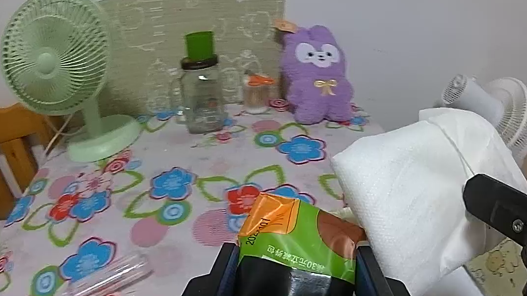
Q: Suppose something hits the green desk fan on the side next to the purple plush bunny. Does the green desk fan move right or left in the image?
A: Left.
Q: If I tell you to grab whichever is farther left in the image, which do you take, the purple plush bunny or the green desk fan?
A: The green desk fan.
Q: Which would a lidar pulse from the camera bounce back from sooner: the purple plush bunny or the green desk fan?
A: The green desk fan.
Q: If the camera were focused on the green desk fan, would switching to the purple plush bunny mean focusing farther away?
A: Yes.
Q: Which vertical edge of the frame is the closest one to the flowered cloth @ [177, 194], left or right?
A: Left.
